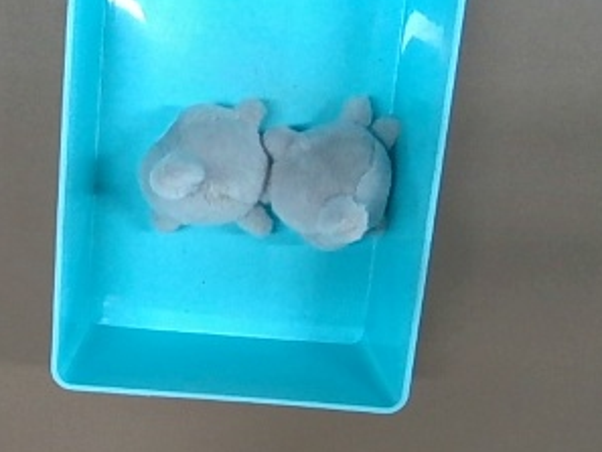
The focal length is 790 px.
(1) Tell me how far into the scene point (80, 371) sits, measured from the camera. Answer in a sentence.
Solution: Point (80, 371) sits 53.6 cm from the camera.
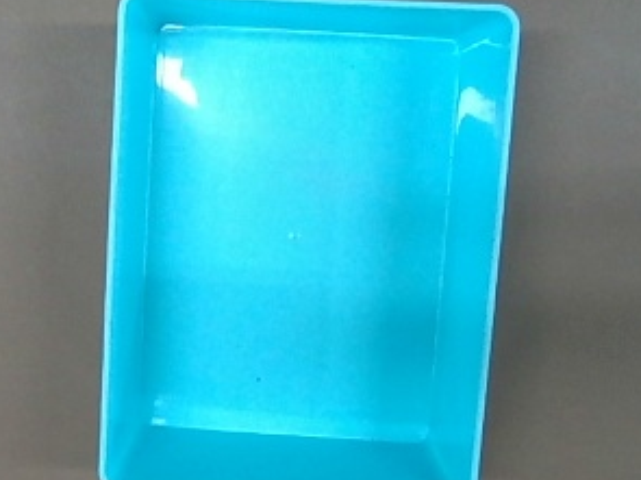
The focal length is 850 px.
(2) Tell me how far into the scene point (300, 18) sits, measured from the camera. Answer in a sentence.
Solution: Point (300, 18) sits 56.7 cm from the camera.
